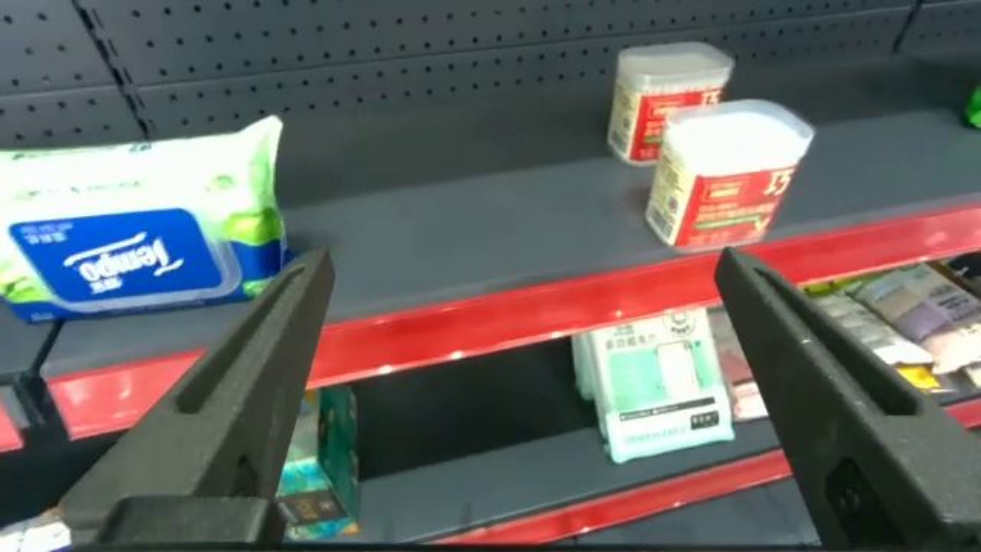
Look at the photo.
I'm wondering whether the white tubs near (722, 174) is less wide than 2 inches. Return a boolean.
false
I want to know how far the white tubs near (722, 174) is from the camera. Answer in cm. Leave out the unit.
31.3
